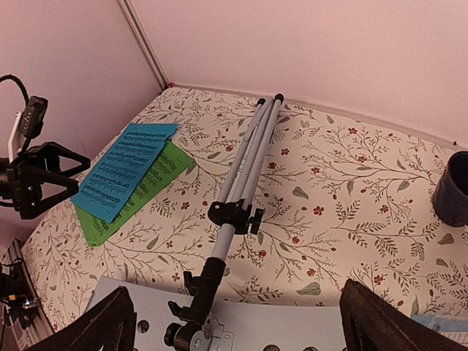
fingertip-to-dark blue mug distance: 33 cm
